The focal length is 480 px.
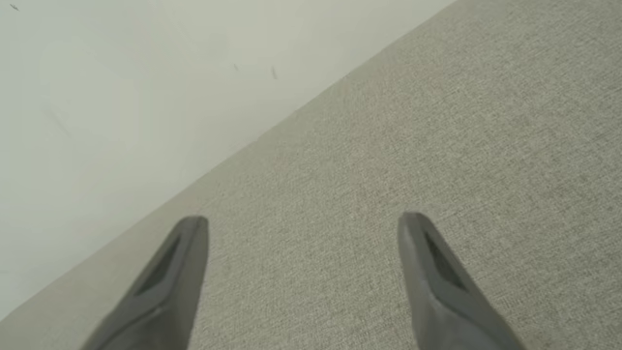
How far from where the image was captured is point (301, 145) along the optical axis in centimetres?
38.1

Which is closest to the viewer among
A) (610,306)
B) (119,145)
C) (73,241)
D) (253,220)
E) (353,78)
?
(610,306)

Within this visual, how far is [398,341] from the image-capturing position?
0.651ft

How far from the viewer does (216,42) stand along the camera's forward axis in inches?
23.99

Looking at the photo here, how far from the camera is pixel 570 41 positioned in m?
0.266

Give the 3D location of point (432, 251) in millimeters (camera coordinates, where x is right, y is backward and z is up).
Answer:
(26, -96, -16)

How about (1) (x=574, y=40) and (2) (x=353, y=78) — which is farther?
(2) (x=353, y=78)

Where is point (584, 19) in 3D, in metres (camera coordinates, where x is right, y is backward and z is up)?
(0.157, -0.271, 0.089)

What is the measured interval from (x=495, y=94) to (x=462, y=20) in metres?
0.120

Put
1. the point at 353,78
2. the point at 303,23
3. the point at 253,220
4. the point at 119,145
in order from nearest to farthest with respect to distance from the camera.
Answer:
the point at 253,220 → the point at 353,78 → the point at 303,23 → the point at 119,145

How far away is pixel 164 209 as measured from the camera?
482 mm

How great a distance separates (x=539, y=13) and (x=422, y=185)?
0.491ft

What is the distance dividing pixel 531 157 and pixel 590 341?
0.095m

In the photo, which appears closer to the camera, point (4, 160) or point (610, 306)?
point (610, 306)

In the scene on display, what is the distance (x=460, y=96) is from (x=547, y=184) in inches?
3.98

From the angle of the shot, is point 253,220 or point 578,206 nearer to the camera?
point 578,206

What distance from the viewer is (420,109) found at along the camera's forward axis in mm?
309

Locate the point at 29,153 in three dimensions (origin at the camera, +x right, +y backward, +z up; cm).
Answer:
(-40.7, -69.3, 3.2)

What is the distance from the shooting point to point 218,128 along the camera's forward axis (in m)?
0.673

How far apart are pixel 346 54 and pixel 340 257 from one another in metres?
0.417

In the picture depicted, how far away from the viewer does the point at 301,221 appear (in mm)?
301

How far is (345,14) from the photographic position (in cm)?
59.1

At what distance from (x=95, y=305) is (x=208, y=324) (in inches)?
7.21
